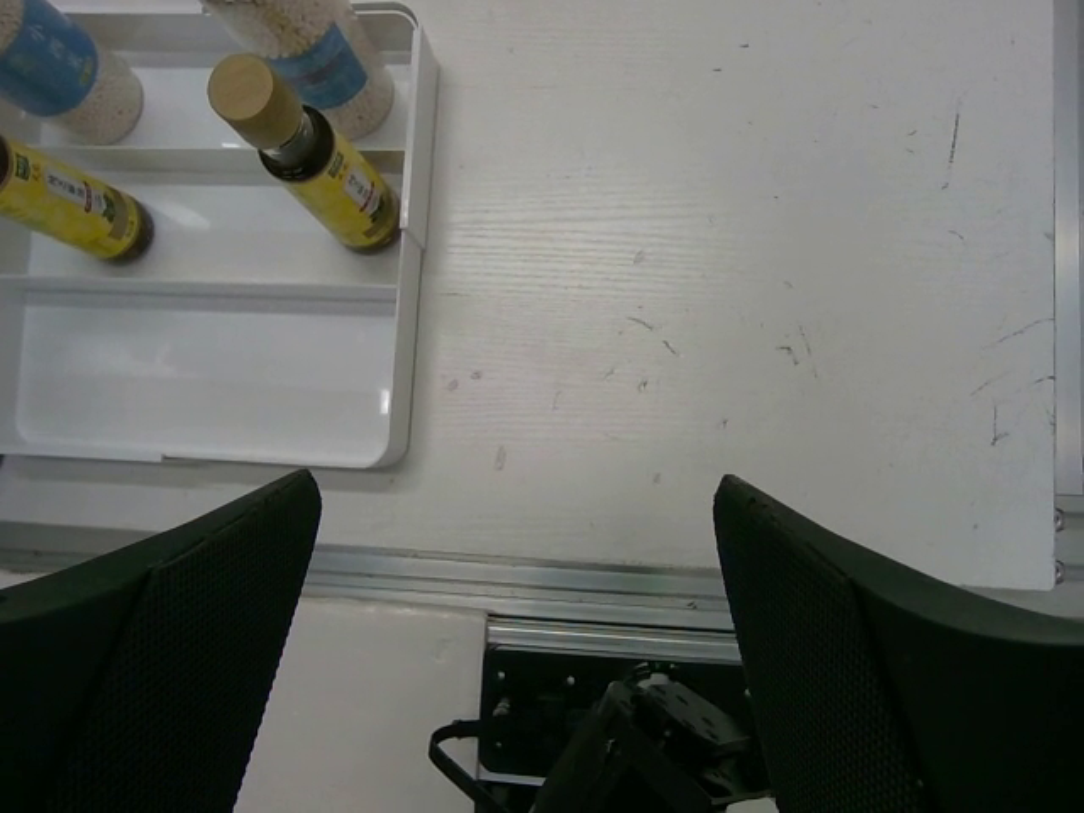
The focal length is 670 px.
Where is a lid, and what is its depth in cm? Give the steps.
Location: (249, 94)
Edge pixels: (230, 125), (279, 76)
Size in the image = sqrt((279 - 230)^2 + (125 - 76)^2) = 69 px
Real size: about 2.7 cm
Distance = focal length * real size / size in the image = 670 * 2.7 / 69 = 26.2 cm
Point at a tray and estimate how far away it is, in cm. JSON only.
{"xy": [254, 342], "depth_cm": 40.8}
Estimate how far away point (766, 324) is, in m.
0.382
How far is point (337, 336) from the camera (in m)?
0.403
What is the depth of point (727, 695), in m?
0.367
